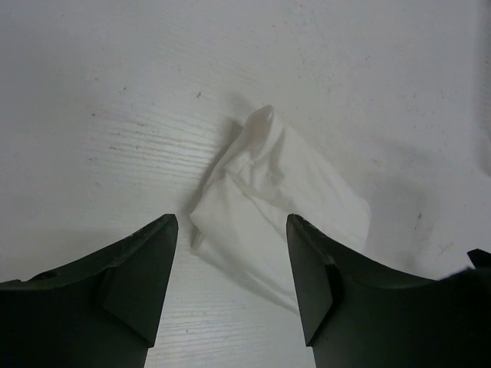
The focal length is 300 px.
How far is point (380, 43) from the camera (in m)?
0.356
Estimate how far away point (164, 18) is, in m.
0.221
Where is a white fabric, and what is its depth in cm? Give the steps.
Pixel: (270, 176)
Edges: (221, 269), (327, 161)
Size in the image = sqrt((327 - 221)^2 + (269 - 161)^2) = 151 px
Physical size: about 12.8 cm
Depth = focal length * physical size / size in the image = 300 * 12.8 / 151 = 25.4 cm
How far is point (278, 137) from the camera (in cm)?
23.6
